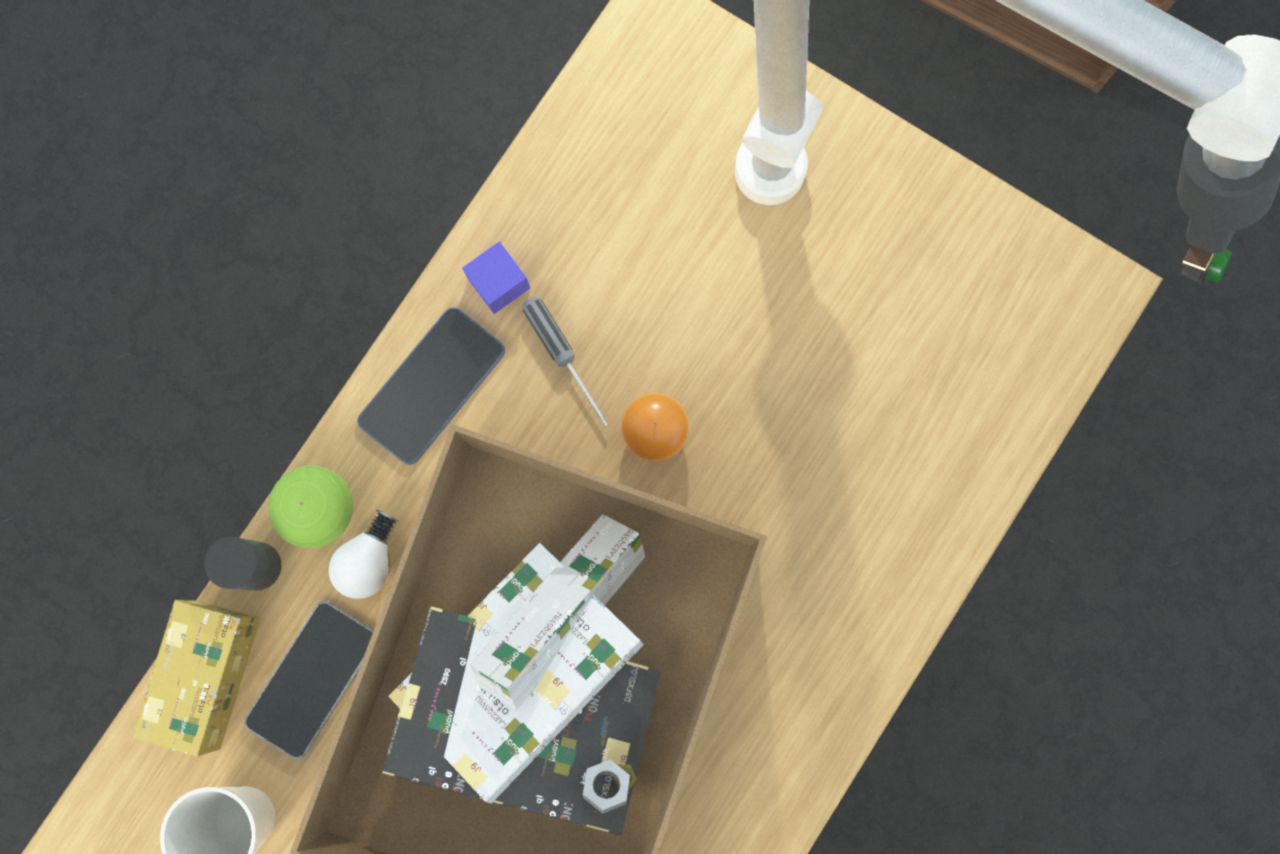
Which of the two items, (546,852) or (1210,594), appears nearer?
(546,852)

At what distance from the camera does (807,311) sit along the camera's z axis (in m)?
1.391

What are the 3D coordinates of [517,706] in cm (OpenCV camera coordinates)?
(-10.9, 24.8, 123.6)

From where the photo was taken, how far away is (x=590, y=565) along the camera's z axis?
4.203 ft

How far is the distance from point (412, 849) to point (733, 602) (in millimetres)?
384

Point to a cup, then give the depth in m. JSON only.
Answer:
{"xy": [218, 822], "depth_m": 1.324}

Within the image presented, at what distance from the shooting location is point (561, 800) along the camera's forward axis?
125.5 centimetres

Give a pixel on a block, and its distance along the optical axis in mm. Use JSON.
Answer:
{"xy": [496, 277], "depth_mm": 1352}

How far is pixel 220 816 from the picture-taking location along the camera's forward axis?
52.16 inches

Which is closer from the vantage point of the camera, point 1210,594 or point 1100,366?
point 1100,366

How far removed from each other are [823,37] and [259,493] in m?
1.072

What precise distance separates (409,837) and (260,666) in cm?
21.8

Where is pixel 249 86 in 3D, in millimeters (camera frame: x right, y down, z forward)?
(-586, -511, 2092)

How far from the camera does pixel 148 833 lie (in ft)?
4.354

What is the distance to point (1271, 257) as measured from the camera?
2.045 metres

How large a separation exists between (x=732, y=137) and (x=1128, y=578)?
0.971m

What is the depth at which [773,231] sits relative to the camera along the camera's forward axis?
1.402m

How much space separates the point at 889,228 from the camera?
140.2cm
